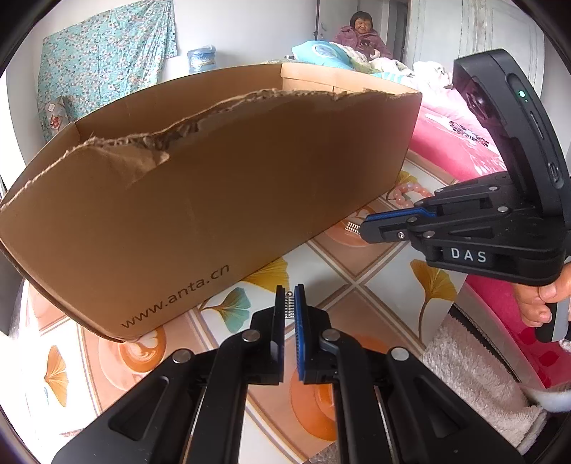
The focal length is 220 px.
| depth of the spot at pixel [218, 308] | 13 cm |
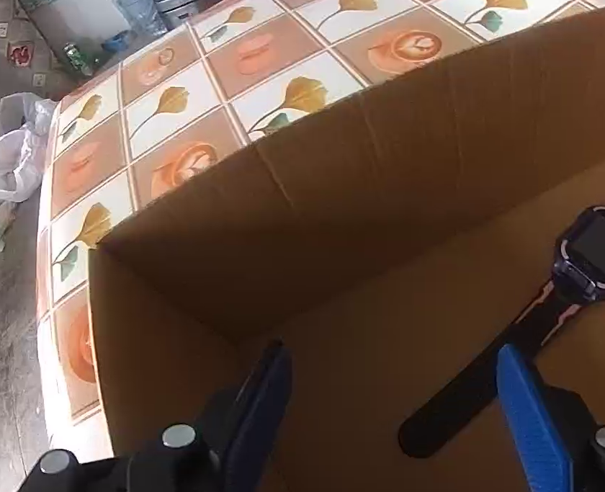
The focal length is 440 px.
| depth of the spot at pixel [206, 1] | 139 cm |
